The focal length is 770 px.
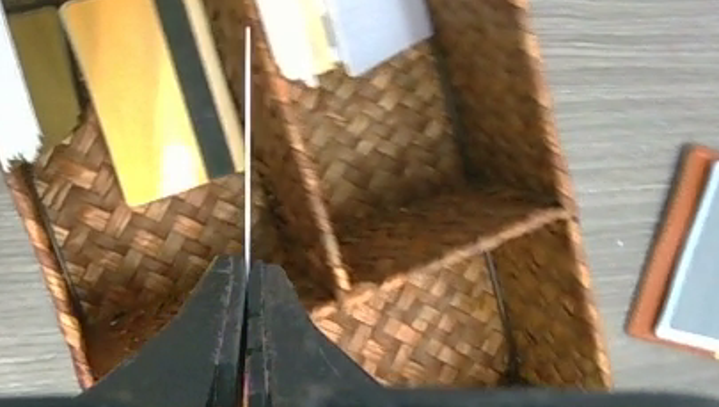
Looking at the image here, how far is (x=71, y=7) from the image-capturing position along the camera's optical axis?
289 mm

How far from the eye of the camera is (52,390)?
31.8 centimetres

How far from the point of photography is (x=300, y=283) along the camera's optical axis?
0.309m

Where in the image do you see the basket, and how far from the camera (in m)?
(497, 13), 0.299 m

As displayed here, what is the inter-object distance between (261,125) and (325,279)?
6.2 cm

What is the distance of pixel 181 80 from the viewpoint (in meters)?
0.309

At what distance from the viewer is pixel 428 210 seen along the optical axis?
346 millimetres

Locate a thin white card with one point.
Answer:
(245,139)

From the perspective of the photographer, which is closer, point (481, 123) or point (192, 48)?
point (192, 48)

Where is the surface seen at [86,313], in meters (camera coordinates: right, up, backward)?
(-0.116, -0.047, -0.314)

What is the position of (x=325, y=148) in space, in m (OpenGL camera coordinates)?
(-0.016, 0.025, -0.345)

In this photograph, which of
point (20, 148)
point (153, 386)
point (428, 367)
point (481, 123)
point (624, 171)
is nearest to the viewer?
point (153, 386)

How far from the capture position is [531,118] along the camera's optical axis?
306mm

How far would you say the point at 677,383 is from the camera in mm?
443

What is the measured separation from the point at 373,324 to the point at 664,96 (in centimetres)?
18.9

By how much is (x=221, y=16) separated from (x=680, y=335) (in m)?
0.295

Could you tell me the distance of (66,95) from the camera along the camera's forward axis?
0.906 ft

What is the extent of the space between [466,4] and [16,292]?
0.724 ft

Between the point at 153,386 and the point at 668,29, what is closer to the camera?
the point at 153,386
